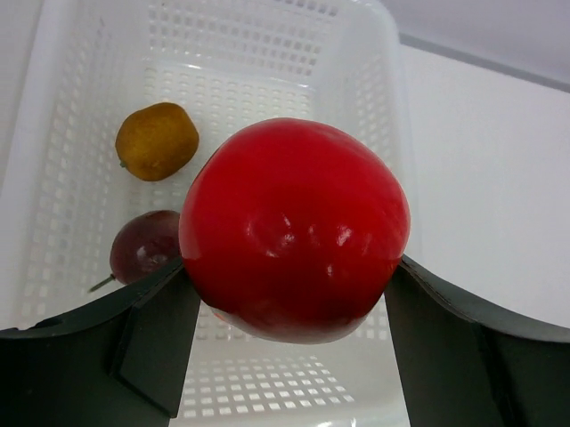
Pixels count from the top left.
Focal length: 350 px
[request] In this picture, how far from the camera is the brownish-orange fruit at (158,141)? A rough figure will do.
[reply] 27 cm
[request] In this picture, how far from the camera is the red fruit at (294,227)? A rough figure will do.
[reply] 10 cm
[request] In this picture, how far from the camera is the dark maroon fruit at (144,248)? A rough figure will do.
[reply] 24 cm
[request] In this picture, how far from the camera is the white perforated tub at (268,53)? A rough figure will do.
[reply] 35 cm
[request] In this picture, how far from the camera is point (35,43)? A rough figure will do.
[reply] 21 cm
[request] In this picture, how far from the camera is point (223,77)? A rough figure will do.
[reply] 35 cm
